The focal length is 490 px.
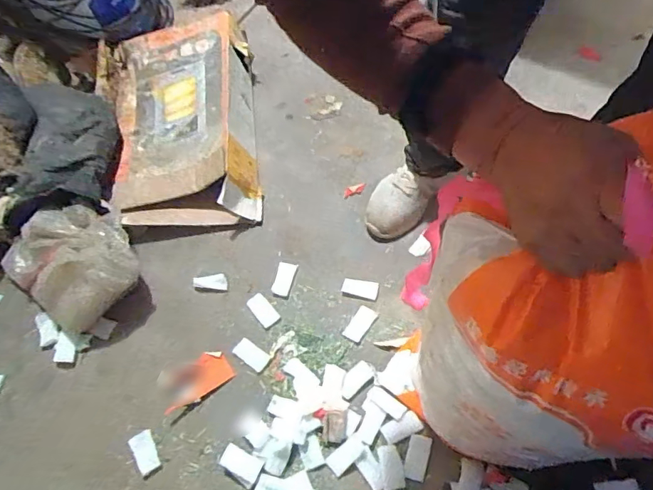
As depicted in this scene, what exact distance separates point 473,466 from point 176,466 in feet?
1.621

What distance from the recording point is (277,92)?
1.243m

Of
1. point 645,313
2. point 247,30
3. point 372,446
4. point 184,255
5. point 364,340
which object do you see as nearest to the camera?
point 645,313

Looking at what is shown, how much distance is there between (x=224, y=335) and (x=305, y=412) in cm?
22.0

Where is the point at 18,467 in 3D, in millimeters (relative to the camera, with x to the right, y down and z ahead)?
(-514, 372, 844)

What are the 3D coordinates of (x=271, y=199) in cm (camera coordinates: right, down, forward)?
(-12.1, -10.3, 109.5)

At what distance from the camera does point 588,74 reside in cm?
121.5

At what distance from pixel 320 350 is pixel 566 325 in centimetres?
60.1

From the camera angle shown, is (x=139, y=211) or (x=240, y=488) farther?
(x=139, y=211)

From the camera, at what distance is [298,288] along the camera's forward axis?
3.228ft

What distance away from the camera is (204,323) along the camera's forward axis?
949mm

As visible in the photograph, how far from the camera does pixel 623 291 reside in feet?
1.130

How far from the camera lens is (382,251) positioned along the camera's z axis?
40.05 inches

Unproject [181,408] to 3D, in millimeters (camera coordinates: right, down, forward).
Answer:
(-257, 292, 884)

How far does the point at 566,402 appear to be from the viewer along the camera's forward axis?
0.372 metres

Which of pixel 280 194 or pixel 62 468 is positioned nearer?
pixel 62 468

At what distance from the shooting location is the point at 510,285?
365 mm

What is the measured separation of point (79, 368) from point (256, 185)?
0.496 metres

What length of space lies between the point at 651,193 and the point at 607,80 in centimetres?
113.1

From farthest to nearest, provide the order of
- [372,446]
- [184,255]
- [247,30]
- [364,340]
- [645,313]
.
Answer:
[247,30]
[184,255]
[364,340]
[372,446]
[645,313]

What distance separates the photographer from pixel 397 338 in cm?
91.4

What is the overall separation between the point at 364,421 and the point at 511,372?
504mm

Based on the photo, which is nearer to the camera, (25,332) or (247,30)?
(25,332)
